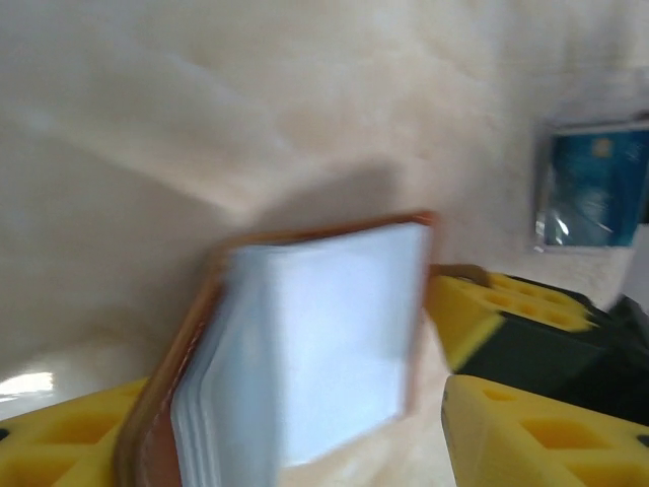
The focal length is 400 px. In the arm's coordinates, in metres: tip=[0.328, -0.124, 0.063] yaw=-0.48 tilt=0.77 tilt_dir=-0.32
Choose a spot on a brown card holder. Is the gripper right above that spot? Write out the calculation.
Brown card holder: pixel (145, 459)
Where the gripper would land: (250, 341)
Gap right in the image ≈ -0.039 m
Gap up in the image ≈ 0.007 m (as if seen from straight overhead; perspective puts the point's pixel below the landing spot)
Image right, in the arm's axes = (cos(yaw), sin(yaw)) = (cos(-0.48), sin(-0.48)) = (0.887, -0.462)
Image up, in the arm's axes = (-sin(yaw), cos(yaw)) = (0.462, 0.887)
Move = gap right × image right + gap up × image up = -0.039 × (0.887, -0.462) + 0.007 × (0.462, 0.887) = (-0.031, 0.024) m
Goal = tip + move = (0.328, -0.124) + (-0.031, 0.024) = (0.297, -0.100) m
Distance to move = √((-0.031)² + 0.024²) = 0.039 m
Lined up (within 0.02 m)? 0.039 ≥ 0.02, so no
